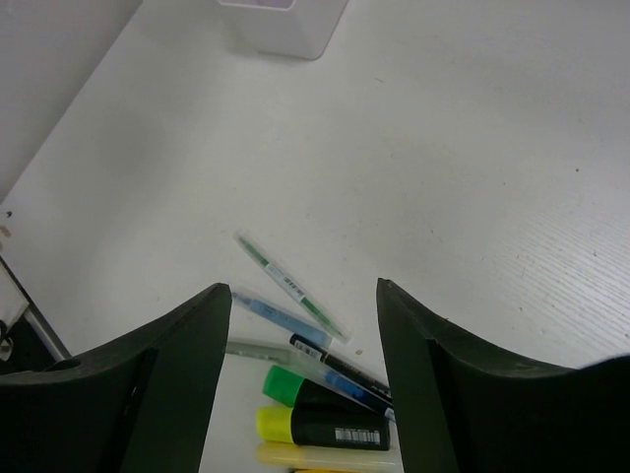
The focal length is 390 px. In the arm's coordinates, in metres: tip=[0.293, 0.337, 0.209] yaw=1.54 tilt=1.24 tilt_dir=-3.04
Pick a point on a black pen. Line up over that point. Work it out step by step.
Black pen: pixel (340, 366)
Spot straight below the gripper: (392, 333)
Gap right in the image ≈ -0.043 m
Gap up in the image ≈ -0.023 m
Image right, in the arm's axes = (cos(yaw), sin(yaw)) = (cos(1.54), sin(1.54)) = (0.031, 1.000)
Image up, in the arm's axes = (-sin(yaw), cos(yaw)) = (-1.000, 0.031)
Move = gap right × image right + gap up × image up = -0.043 × (0.031, 1.000) + (-0.023) × (-1.000, 0.031) = (0.022, -0.044) m
New position = tip + move = (0.293, 0.337) + (0.022, -0.044) = (0.315, 0.293) m
Length of the move = √(0.022² + (-0.044)²) = 0.049 m
Lined up to begin with (within 0.02 m)? 0.049 ≥ 0.02, so no
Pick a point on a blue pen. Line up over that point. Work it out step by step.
Blue pen: pixel (278, 316)
Spot straight below the gripper: (392, 333)
Gap right in the image ≈ -0.097 m
Gap up in the image ≈ 0.018 m
Image right, in the arm's axes = (cos(yaw), sin(yaw)) = (cos(1.54), sin(1.54)) = (0.031, 1.000)
Image up, in the arm's axes = (-sin(yaw), cos(yaw)) = (-1.000, 0.031)
Move = gap right × image right + gap up × image up = -0.097 × (0.031, 1.000) + 0.018 × (-1.000, 0.031) = (-0.021, -0.096) m
New position = tip + move = (0.293, 0.337) + (-0.021, -0.096) = (0.272, 0.241) m
Length of the move = √((-0.021)² + (-0.096)²) = 0.098 m
Lined up to begin with (within 0.02 m)? 0.098 ≥ 0.02, so no
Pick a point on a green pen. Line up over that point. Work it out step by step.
Green pen: pixel (291, 287)
Spot straight below the gripper: (392, 333)
Gap right in the image ≈ -0.086 m
Gap up in the image ≈ 0.044 m
Image right, in the arm's axes = (cos(yaw), sin(yaw)) = (cos(1.54), sin(1.54)) = (0.031, 1.000)
Image up, in the arm's axes = (-sin(yaw), cos(yaw)) = (-1.000, 0.031)
Move = gap right × image right + gap up × image up = -0.086 × (0.031, 1.000) + 0.044 × (-1.000, 0.031) = (-0.047, -0.085) m
New position = tip + move = (0.293, 0.337) + (-0.047, -0.085) = (0.246, 0.252) m
Length of the move = √((-0.047)² + (-0.085)²) = 0.097 m
Lined up to begin with (within 0.02 m)? 0.097 ≥ 0.02, so no
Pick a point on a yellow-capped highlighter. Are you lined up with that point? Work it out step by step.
Yellow-capped highlighter: pixel (319, 419)
Spot straight below the gripper: (392, 333)
Gap right in the image ≈ -0.054 m
Gap up in the image ≈ -0.062 m
Image right, in the arm's axes = (cos(yaw), sin(yaw)) = (cos(1.54), sin(1.54)) = (0.031, 1.000)
Image up, in the arm's axes = (-sin(yaw), cos(yaw)) = (-1.000, 0.031)
Move = gap right × image right + gap up × image up = -0.054 × (0.031, 1.000) + (-0.062) × (-1.000, 0.031) = (0.060, -0.056) m
New position = tip + move = (0.293, 0.337) + (0.060, -0.056) = (0.353, 0.281) m
Length of the move = √(0.060² + (-0.056)²) = 0.082 m
Lined up (within 0.02 m)? 0.082 ≥ 0.02, so no
